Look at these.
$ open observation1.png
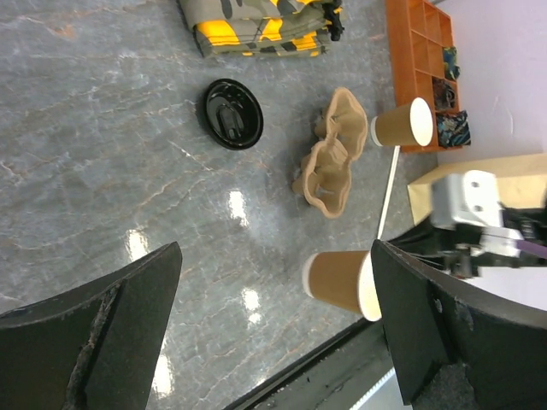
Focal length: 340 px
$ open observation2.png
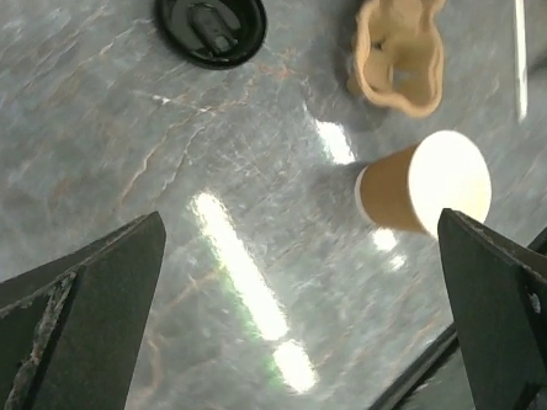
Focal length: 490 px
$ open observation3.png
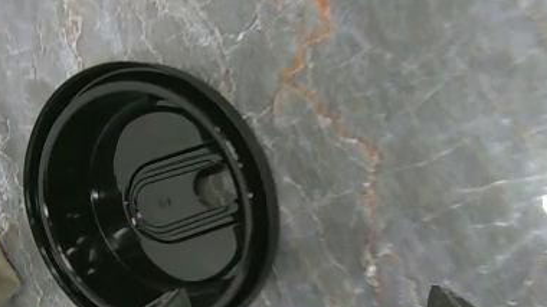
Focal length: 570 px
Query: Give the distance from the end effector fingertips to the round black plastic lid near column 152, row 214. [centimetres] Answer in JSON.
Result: {"value_cm": 7.3}
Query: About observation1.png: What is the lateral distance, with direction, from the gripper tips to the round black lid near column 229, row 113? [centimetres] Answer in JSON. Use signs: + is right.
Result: {"right_cm": -6.0}
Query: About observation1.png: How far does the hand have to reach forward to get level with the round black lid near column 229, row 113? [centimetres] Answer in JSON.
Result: {"value_cm": 28.4}
